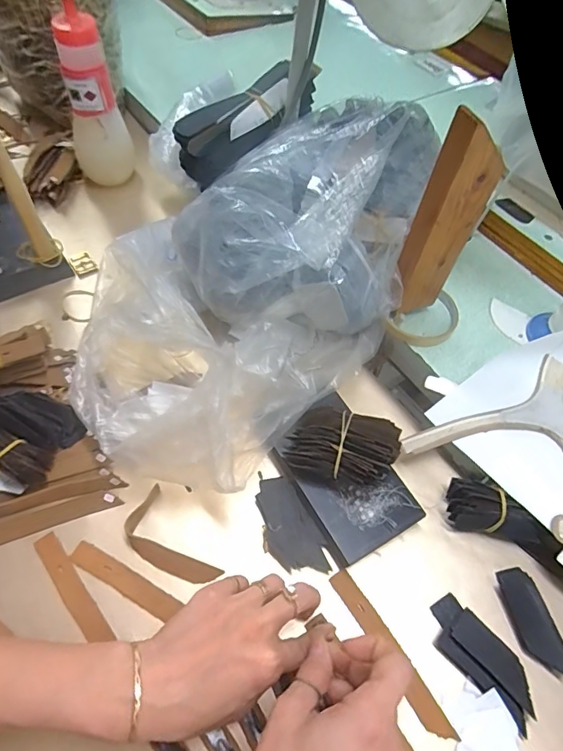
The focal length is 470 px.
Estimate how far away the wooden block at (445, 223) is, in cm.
40.8
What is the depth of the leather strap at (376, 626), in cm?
34.3
